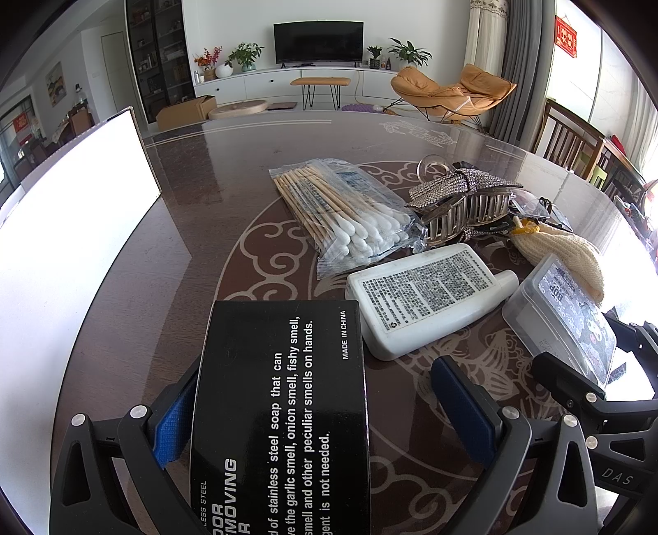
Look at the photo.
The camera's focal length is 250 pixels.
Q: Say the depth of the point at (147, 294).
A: Approximately 134 millimeters.
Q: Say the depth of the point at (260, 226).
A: Approximately 166 millimeters.
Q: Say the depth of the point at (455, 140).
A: Approximately 283 millimeters.
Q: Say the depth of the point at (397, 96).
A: Approximately 1838 millimeters.
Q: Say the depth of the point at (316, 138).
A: Approximately 258 millimeters.
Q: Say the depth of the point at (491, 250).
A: Approximately 147 millimeters.
